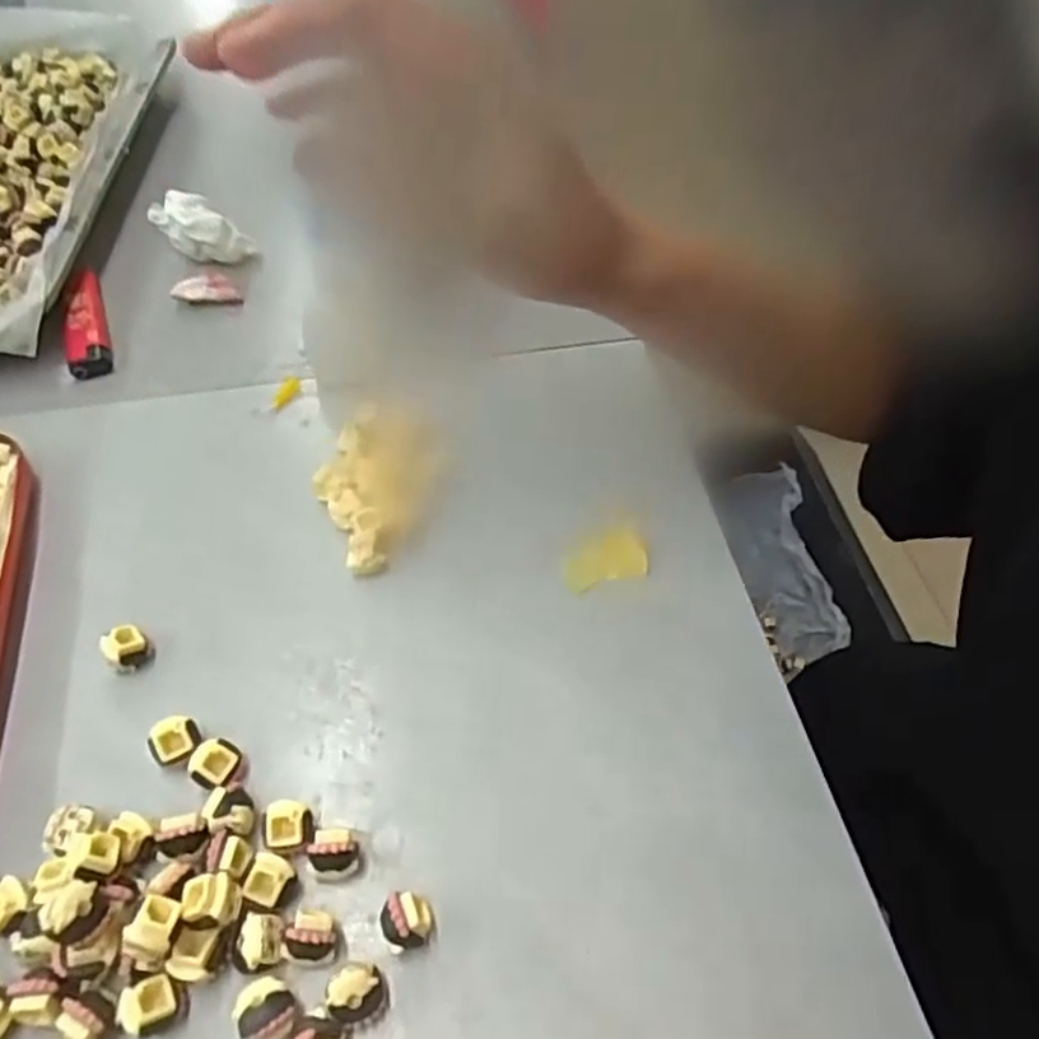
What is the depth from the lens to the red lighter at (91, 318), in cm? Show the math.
Edges: (79, 272), (94, 378)
Real size across the line of sight ≈ 5.6 cm
Size in the image = √((94 - 79)² + (378 - 272)²) = 107 px
Focal length ≈ 810 px
Depth = focal length · real size / size in the image = 810 · 5.6 / 107 = 42.4 cm
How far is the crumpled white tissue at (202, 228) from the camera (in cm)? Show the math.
Edges: (166, 192), (244, 261)
Real size across the line of sight ≈ 5.8 cm
Size in the image = √((244 - 166)² + (261 - 192)²) = 104 px
Depth = focal length · real size / size in the image = 810 · 5.8 / 104 = 45.2 cm
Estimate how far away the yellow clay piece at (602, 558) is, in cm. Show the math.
Edges: (565, 566), (647, 547)
Real size across the line of sight ≈ 3.5 cm
Size in the image = √((647 - 565)² + (566 - 547)²) = 84 px
Depth = focal length · real size / size in the image = 810 · 3.5 / 84 = 33.8 cm
